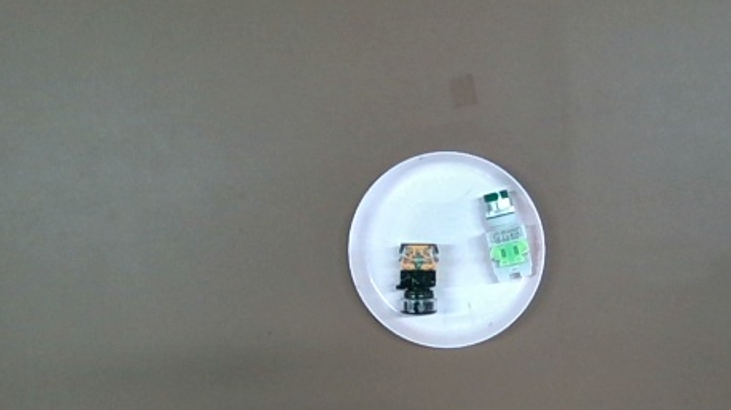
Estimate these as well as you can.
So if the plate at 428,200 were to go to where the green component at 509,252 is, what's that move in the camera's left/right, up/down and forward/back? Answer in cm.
7.6 cm to the right, 5.1 cm down, 2.7 cm back
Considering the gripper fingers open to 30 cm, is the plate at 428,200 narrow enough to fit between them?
yes
